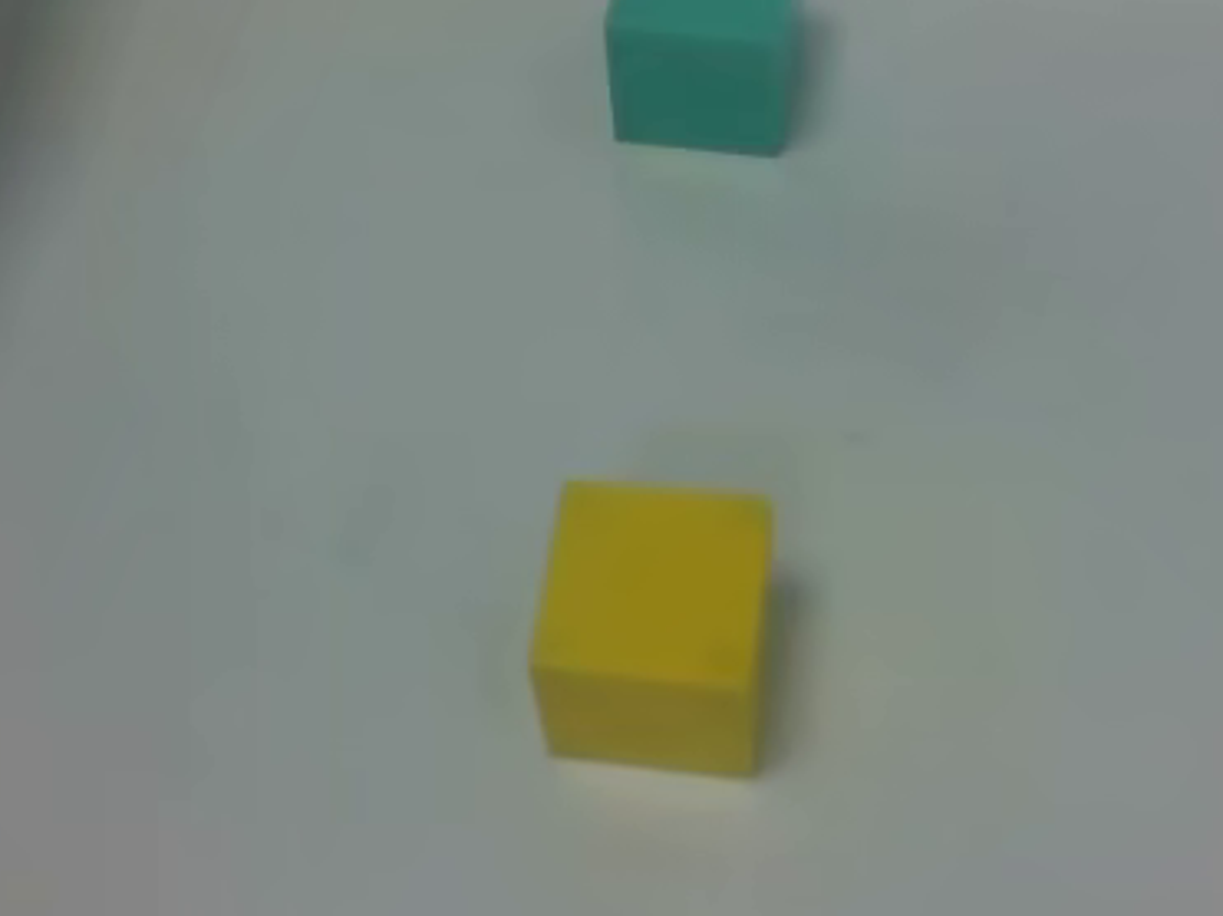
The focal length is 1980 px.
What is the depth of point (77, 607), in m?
0.37
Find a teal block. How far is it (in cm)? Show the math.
Location: (703, 31)
Edge pixels: (604, 24), (798, 39)
Span in pixels = √((798 − 604)² + (39 − 24)²) = 195 px
Physical span ≈ 4.0 cm
Depth = focal length × physical span ÷ span in pixels = 1980 × 4.0 ÷ 195 = 40.6 cm
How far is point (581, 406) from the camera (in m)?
0.39
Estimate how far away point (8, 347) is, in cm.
41.3
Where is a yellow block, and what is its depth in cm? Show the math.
Location: (654, 621)
Edge pixels: (642, 764), (661, 488)
Span in pixels = √((661 − 642)² + (764 − 488)²) = 277 px
Physical span ≈ 4.7 cm
Depth = focal length × physical span ÷ span in pixels = 1980 × 4.7 ÷ 277 = 33.6 cm
